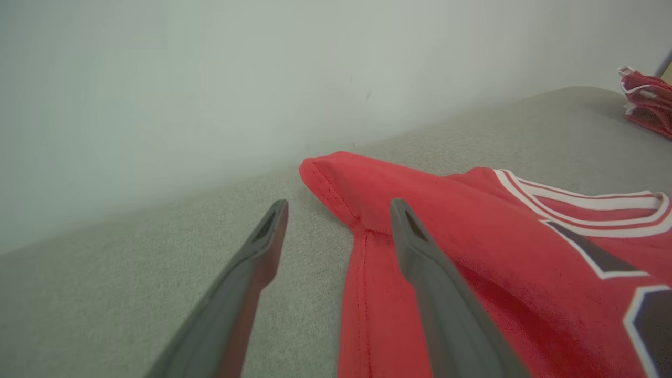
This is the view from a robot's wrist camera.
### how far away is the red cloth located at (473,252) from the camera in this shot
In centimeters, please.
13.9 cm

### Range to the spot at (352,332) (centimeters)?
15.0 cm

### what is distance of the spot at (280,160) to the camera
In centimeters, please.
44.5 cm

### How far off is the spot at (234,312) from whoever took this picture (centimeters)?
6.3 cm

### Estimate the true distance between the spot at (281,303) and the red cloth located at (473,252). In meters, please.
0.123 m

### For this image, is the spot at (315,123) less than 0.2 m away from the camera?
no

